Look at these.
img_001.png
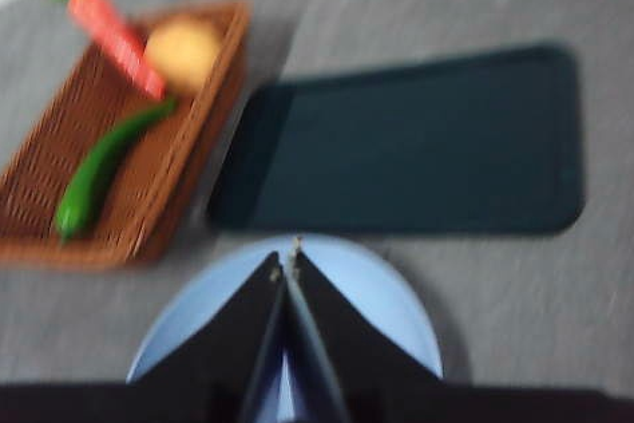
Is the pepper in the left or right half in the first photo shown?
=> Left.
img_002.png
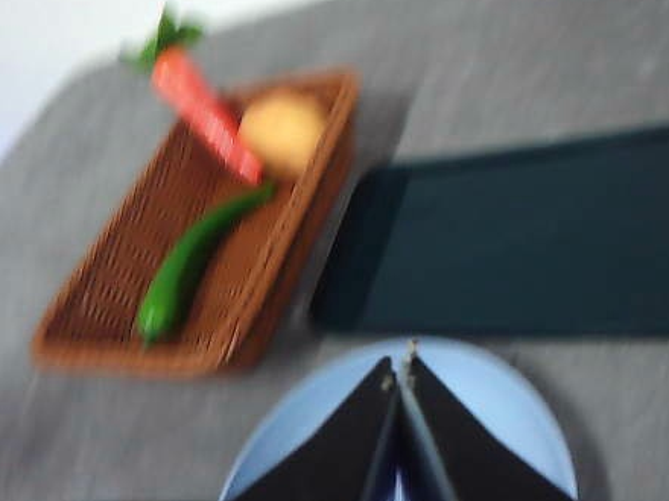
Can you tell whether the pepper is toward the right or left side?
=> Left.
